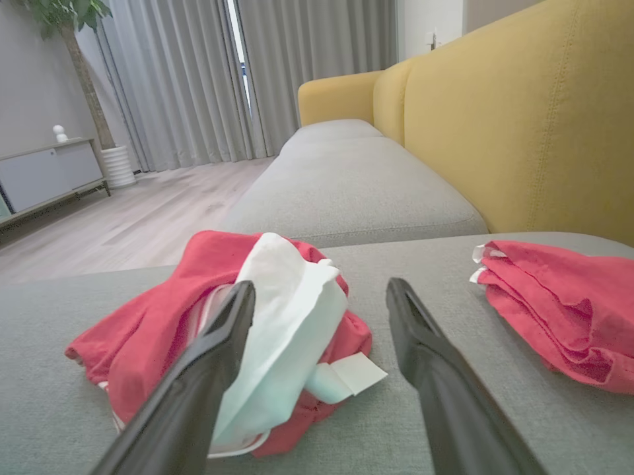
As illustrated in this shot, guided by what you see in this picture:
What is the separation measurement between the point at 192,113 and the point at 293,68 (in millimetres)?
1186

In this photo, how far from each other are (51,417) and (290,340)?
0.20 metres

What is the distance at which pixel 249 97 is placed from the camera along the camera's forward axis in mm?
3520

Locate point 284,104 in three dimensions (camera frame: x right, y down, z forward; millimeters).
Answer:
(-337, -1391, 3530)

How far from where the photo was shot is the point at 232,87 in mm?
3485

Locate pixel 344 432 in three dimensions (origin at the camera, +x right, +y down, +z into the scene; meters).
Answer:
(0.016, 0.118, 0.187)

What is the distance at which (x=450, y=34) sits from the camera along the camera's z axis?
5.670 ft

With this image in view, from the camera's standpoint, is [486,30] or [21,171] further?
[21,171]

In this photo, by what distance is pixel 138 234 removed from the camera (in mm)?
1812

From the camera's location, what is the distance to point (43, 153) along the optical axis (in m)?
2.23

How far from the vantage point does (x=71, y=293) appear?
401mm

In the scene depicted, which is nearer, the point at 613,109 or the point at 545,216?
the point at 613,109

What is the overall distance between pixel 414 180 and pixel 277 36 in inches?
125.10

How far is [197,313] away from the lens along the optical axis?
0.578 feet

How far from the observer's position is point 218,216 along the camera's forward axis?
1.93 meters

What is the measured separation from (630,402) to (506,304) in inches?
3.53

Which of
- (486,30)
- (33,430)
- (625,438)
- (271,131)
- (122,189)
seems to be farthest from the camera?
(271,131)

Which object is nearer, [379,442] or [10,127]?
[379,442]

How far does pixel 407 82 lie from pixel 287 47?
2335 millimetres

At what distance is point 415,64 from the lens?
1.37 metres

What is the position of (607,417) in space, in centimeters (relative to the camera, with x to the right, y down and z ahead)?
(17.1, 10.6, 17.7)

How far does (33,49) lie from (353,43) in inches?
107.92

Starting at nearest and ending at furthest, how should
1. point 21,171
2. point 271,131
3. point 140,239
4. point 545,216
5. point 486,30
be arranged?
point 545,216, point 486,30, point 140,239, point 21,171, point 271,131
